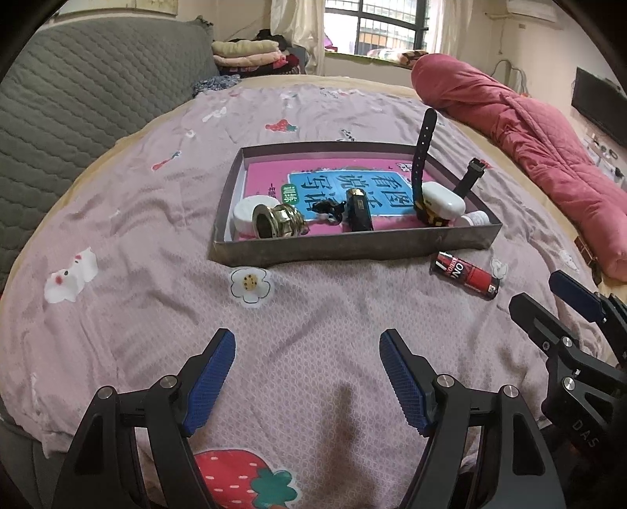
**Which is closer to where the photo was taken from, the spot at pixel 149,318 or the spot at pixel 147,378?**
The spot at pixel 147,378 is closer to the camera.

**Give me the depth of the bedspread at 314,313. No need to be exact.**
Somewhere near 18 centimetres.

**depth from camera for the spot at pixel 364,75
No need to be exact.**
Roughly 211 centimetres.

